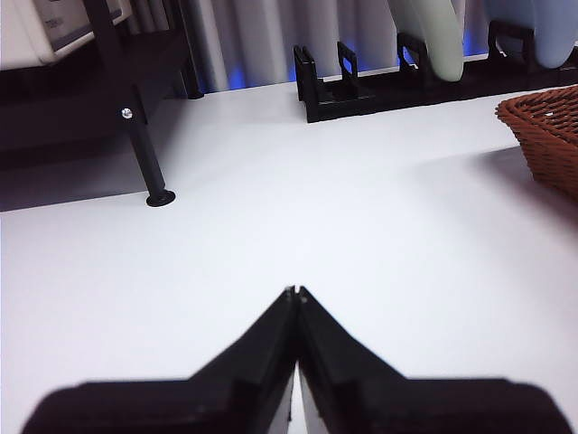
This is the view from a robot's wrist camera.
Question: The surface at (394, 404) and the surface at (46, 328): which one is nearer to the camera?
Answer: The surface at (394, 404)

Question: Checking: how far is the surface at (103, 355) from my camera right now in mm?
Answer: About 258 mm

Question: From where the camera stands, is the surface at (260, 216) or the surface at (304, 263) closer?
Answer: The surface at (304, 263)

